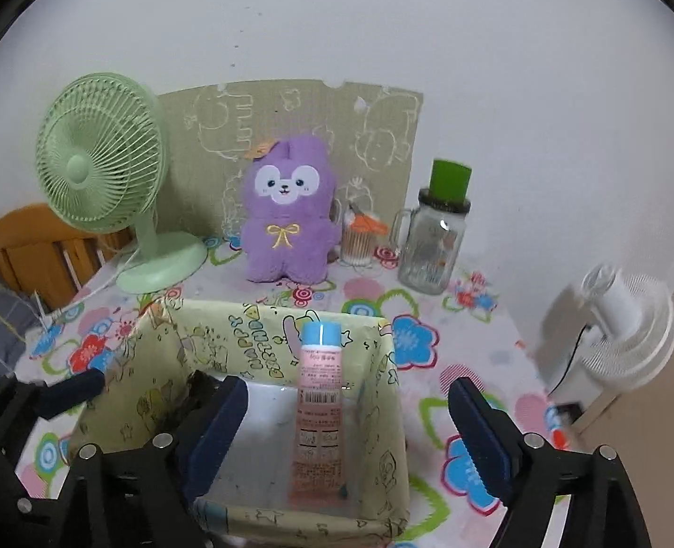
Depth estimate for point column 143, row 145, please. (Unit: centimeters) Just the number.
24.9

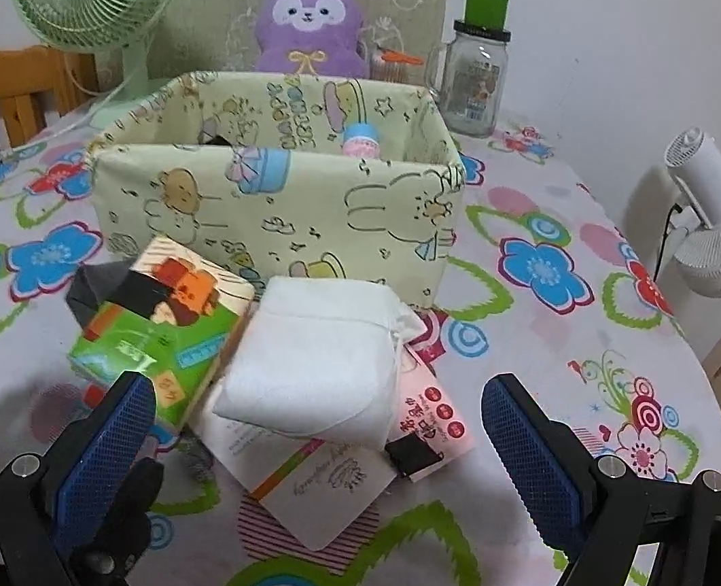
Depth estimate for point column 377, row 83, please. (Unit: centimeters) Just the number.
29.1

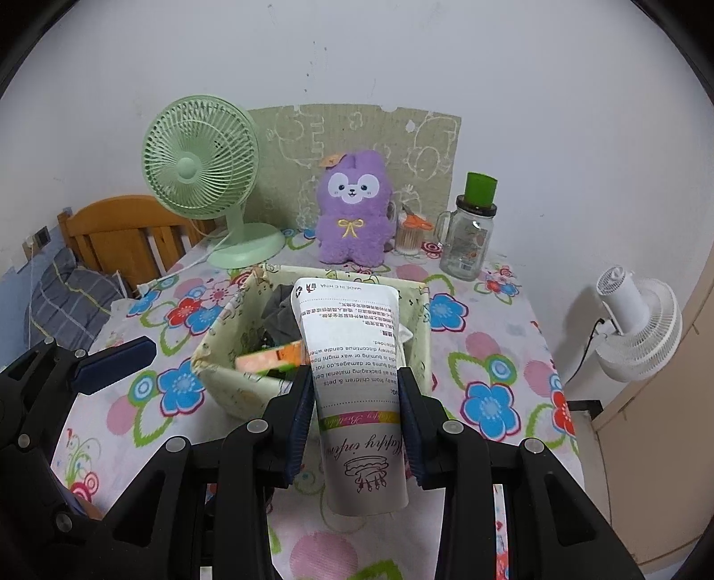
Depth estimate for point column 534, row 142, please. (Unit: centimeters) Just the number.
39.7

